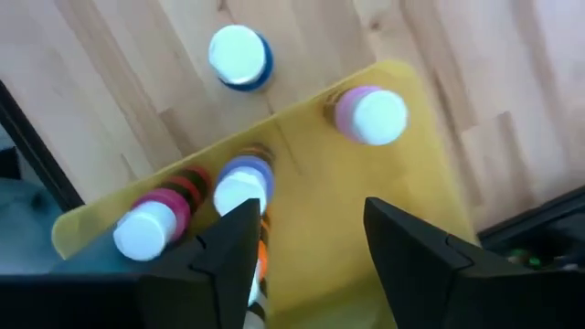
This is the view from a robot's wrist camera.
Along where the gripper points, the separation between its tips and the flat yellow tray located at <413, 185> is 0.142m.
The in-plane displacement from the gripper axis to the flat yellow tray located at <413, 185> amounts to 0.097m to the right and 0.055m down.
